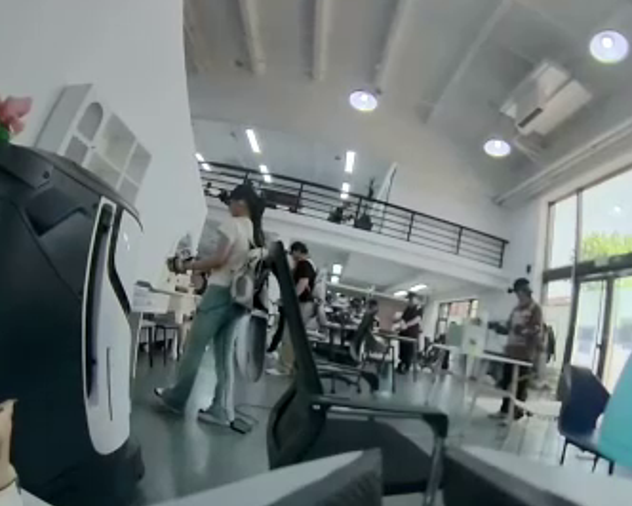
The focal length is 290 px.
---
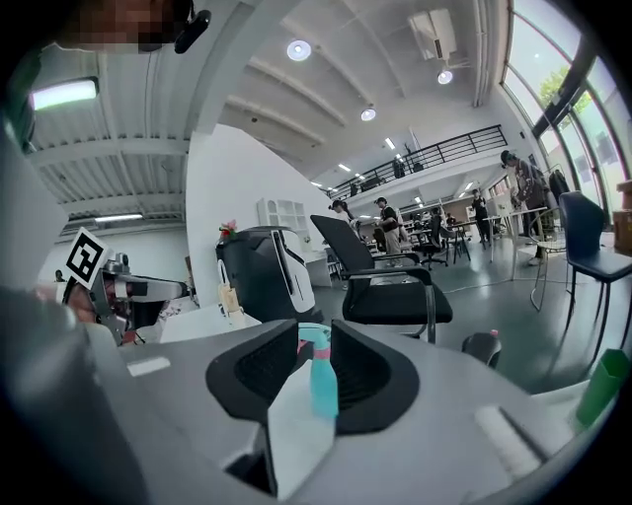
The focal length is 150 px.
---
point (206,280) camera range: 1.21 m.
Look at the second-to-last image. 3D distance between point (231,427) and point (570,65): 6.19 m.
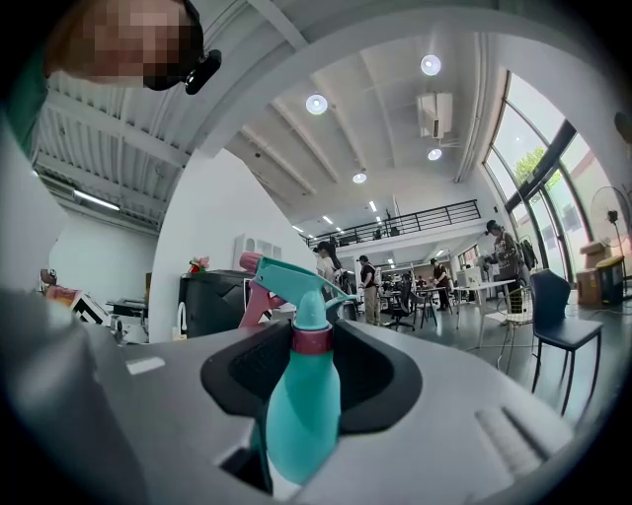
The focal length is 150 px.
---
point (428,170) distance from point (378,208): 2.59 m.
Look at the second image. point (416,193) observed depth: 4.64 m.
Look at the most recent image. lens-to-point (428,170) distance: 4.53 m.
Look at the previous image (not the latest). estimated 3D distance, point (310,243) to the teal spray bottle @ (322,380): 2.89 m.
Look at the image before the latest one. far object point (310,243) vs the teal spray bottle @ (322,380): Point (310,243).
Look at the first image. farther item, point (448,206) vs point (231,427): Point (448,206).
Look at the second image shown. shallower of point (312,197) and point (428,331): Point (428,331).
